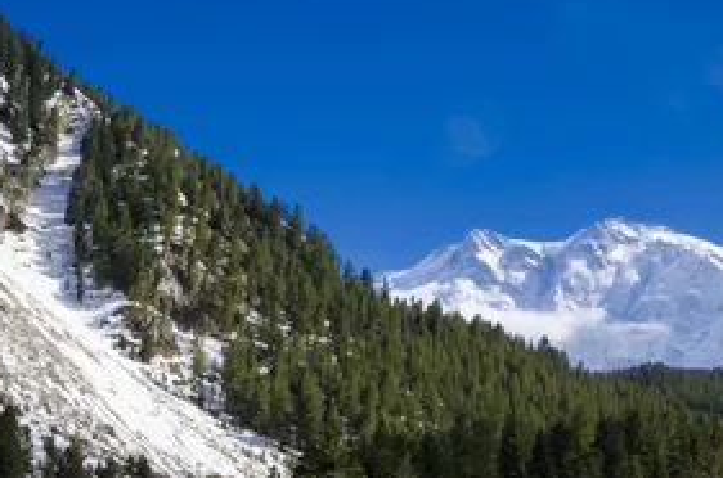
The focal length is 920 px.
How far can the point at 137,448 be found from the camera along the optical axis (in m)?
75.6

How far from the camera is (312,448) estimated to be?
168ft

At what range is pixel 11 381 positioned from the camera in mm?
73200

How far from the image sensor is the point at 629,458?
7488cm

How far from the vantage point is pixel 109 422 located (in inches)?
3022
